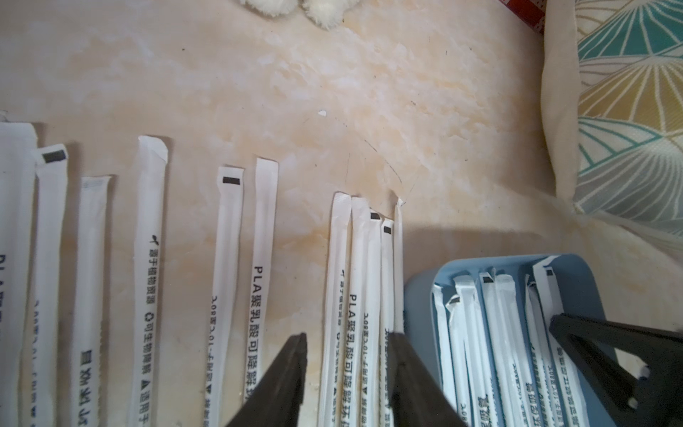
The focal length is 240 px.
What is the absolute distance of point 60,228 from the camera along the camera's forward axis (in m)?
0.119

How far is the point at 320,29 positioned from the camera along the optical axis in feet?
0.702

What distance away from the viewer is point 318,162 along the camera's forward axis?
0.604 ft

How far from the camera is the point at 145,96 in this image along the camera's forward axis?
5.85 inches

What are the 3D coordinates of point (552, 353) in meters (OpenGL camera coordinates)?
(0.193, -0.124, -0.223)

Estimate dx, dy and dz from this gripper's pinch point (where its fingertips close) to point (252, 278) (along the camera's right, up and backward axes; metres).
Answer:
(-0.057, 0.012, -0.052)

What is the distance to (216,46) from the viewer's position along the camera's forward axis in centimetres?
17.4

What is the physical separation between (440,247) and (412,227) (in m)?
0.032

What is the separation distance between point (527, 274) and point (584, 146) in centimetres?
11.8

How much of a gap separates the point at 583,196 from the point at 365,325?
17.4 centimetres

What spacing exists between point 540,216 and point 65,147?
0.399 m

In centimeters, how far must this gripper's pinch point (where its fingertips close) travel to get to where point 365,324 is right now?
7.7

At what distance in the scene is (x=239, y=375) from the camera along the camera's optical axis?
13.4 cm

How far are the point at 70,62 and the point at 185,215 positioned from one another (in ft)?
0.343

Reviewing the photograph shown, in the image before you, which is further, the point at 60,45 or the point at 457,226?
the point at 457,226

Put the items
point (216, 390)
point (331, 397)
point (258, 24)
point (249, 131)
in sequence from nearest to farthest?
1. point (216, 390)
2. point (331, 397)
3. point (249, 131)
4. point (258, 24)

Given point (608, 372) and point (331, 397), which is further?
point (608, 372)

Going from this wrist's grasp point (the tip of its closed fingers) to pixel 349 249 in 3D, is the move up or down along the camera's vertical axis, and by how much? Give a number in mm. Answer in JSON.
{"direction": "up", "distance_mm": 24}

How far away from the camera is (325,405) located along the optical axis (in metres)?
0.146

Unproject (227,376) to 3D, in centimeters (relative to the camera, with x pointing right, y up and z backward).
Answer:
(-6.5, -8.5, -13.2)

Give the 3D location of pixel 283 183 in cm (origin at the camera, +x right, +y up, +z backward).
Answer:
(-4.4, 1.9, -17.0)

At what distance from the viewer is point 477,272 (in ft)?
0.699

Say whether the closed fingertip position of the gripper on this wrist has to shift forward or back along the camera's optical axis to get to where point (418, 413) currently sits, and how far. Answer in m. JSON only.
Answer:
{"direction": "back", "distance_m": 0.036}

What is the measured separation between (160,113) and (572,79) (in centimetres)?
34.6

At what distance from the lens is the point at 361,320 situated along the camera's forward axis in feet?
0.548

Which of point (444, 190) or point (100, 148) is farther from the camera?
point (444, 190)

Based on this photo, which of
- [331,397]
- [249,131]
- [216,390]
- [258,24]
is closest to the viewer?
[216,390]
